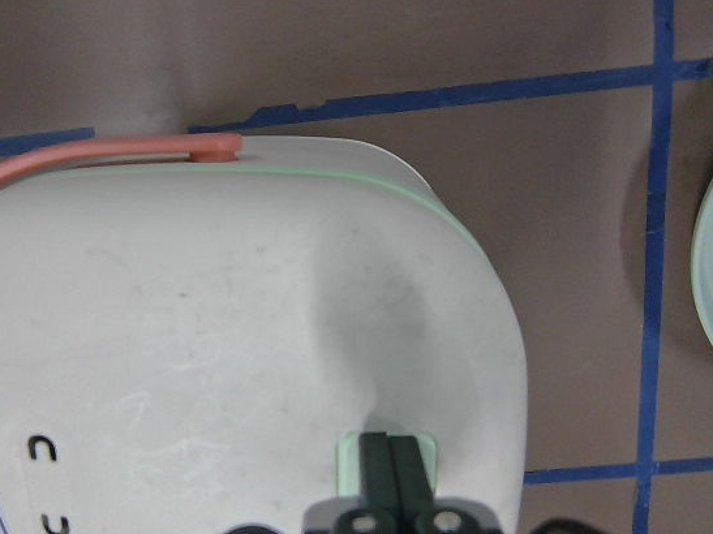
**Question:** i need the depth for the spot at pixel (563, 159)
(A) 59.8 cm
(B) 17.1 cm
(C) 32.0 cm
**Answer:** C

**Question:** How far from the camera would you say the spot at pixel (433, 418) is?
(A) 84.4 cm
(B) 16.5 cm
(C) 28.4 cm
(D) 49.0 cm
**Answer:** B

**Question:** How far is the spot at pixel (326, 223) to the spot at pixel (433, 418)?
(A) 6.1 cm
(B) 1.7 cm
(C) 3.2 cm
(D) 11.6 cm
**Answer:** A

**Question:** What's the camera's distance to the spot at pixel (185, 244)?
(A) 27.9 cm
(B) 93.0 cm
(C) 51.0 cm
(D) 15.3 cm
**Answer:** D

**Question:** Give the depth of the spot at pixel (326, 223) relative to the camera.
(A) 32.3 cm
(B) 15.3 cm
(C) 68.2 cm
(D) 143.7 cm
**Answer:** B

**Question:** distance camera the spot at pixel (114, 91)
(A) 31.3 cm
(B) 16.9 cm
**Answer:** A

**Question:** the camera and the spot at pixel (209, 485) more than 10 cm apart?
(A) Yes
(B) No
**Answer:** A

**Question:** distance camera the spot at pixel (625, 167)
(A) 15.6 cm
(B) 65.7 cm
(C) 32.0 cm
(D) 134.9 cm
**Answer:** C

